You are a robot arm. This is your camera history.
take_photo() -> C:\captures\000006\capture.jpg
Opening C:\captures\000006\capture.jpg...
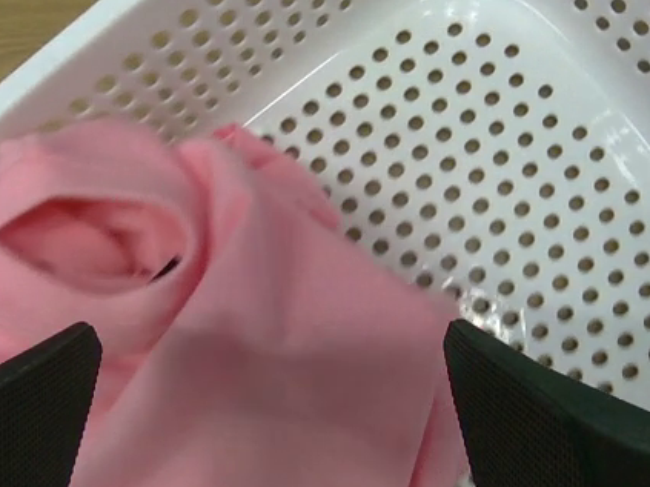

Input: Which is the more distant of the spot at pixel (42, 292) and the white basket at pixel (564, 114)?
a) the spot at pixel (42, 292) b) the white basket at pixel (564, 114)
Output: b
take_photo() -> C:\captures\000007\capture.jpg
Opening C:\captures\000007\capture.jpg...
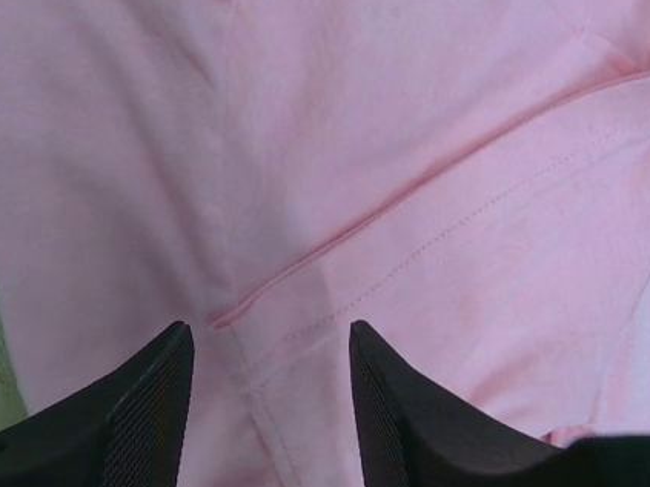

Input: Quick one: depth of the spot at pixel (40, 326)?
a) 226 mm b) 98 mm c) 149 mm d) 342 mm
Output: c
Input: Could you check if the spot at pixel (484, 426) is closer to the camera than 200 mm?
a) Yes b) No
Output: a
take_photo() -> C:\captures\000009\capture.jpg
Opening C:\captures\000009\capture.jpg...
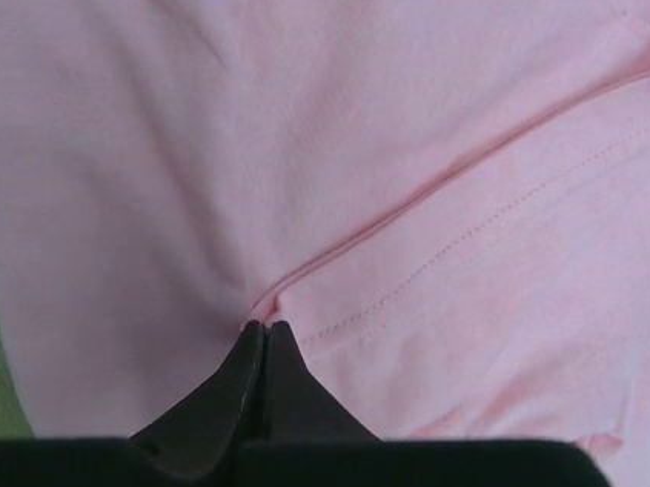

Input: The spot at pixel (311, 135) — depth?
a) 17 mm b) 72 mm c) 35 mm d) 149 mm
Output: d
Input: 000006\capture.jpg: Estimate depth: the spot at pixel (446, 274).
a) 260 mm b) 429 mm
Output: a
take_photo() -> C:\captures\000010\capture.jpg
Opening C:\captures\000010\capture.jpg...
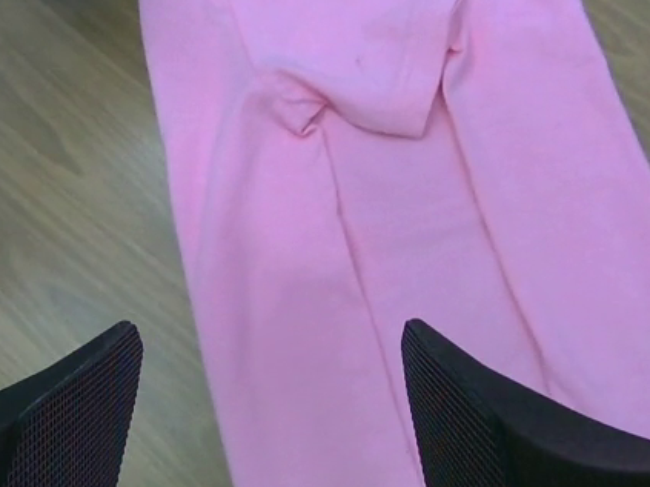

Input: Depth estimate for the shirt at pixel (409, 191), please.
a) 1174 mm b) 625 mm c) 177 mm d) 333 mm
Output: d
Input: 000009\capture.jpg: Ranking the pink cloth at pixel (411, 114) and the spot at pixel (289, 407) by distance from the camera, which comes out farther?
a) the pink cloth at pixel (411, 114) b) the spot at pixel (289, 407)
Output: a
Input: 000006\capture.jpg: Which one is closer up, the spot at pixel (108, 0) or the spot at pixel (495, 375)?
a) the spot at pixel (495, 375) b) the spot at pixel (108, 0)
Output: a
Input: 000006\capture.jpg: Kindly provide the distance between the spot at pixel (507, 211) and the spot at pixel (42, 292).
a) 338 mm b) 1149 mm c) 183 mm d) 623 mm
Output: c
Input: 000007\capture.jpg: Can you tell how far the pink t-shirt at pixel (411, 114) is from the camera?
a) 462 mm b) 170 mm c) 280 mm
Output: b
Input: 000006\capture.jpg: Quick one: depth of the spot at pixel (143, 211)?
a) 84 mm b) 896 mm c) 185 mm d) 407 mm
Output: c
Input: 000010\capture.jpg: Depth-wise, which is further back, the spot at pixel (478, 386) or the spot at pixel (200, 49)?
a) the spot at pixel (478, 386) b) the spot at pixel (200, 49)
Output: b
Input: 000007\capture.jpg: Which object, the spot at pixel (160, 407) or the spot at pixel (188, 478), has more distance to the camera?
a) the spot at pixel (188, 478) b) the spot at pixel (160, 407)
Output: a
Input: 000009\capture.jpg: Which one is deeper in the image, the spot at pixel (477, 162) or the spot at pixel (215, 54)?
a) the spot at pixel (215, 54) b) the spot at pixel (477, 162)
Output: b
